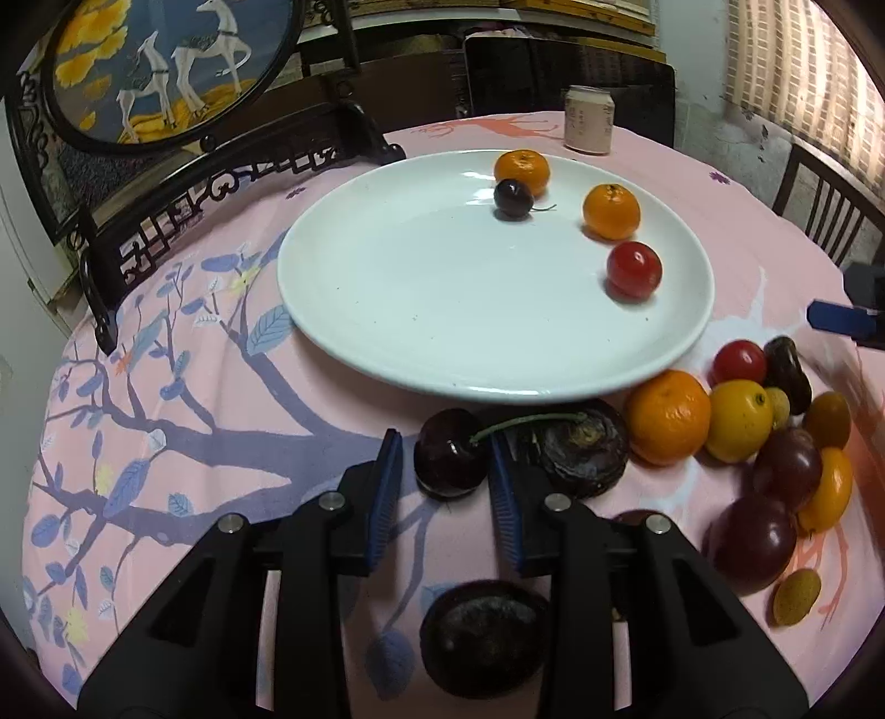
Pulling the wrinkled dark fruit seen at <583, 451> toward the side edge of the photo it's farthest from: left or right? Format: JSON
=> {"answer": "left"}
Suppose a lens blur is added that grows stronger with distance from the camera. Which of the small cherry seen at <513, 199> or the dark cherry seen at <451, 453> would be more blurred? Format: JSON
=> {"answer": "the small cherry"}
Which way does the wrinkled dark fruit seen at <583, 451> travel if it's shoved inward, toward the photo's middle, left or right? Format: JSON
=> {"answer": "left"}
